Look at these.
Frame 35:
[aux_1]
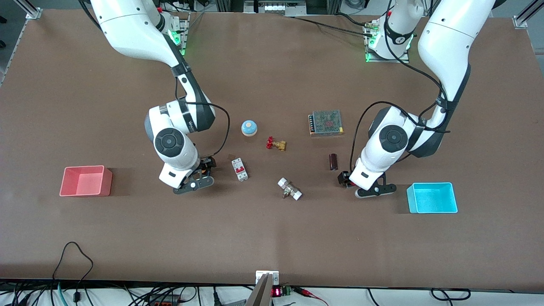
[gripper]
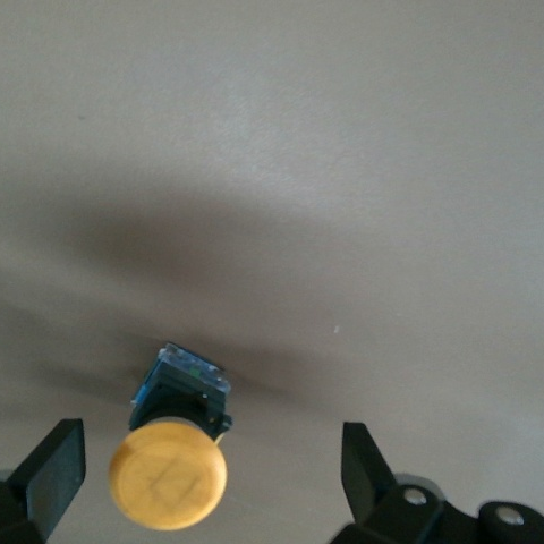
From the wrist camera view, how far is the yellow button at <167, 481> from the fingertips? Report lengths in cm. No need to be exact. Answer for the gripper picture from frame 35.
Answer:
about 3 cm
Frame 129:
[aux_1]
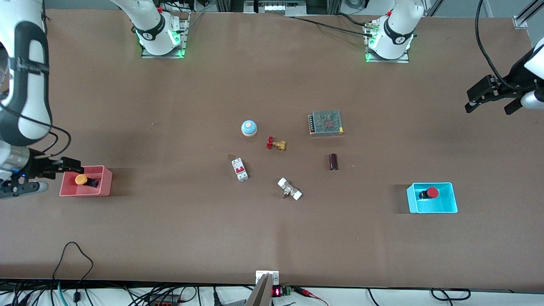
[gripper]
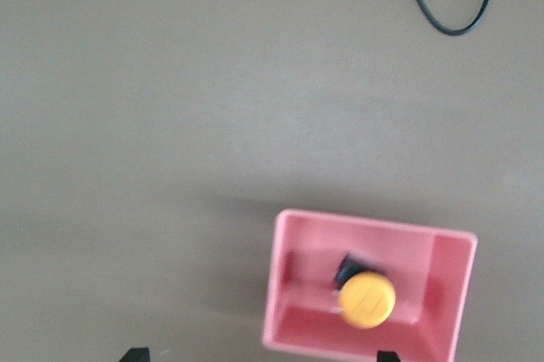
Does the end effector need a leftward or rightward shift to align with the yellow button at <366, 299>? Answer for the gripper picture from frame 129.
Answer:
right
